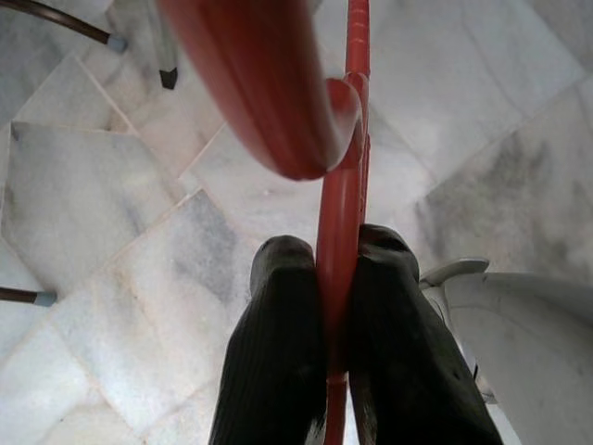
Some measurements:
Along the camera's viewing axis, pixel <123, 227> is 0.675 m out.
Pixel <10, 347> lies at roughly 0.686 m from the camera.
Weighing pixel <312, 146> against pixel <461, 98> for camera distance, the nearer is pixel <312, 146>.
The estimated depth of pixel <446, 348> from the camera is 0.060 m.
